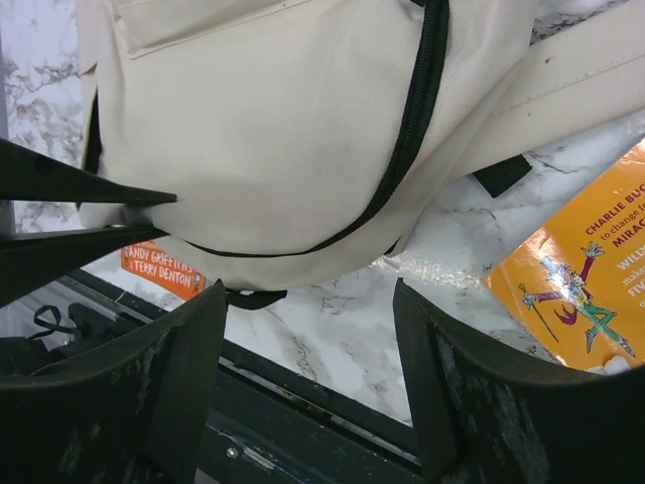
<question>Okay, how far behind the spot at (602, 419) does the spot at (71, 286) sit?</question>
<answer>Measured from the camera, the spot at (71, 286) sits behind the spot at (602, 419) by 18.0 in.</answer>
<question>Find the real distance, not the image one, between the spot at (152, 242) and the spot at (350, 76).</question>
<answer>Going straight from the spot at (152, 242) to the spot at (350, 76) covers 10.0 in.</answer>
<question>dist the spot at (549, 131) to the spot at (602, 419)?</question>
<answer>A string stretched from the spot at (549, 131) to the spot at (602, 419) would measure 7.3 in.</answer>
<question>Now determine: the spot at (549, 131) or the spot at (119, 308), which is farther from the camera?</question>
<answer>Of the pair the spot at (549, 131) and the spot at (119, 308), the one farther out is the spot at (119, 308).</answer>
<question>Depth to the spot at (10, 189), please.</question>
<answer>The depth of the spot at (10, 189) is 5.4 in.</answer>
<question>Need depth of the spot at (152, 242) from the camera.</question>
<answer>The spot at (152, 242) sits 14.1 in from the camera.</answer>
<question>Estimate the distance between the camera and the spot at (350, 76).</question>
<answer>Relative to the camera, the spot at (350, 76) sits at a depth of 7.3 in.</answer>
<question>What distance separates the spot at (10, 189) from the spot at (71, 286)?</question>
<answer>Going straight from the spot at (10, 189) to the spot at (71, 286) covers 16.8 in.</answer>
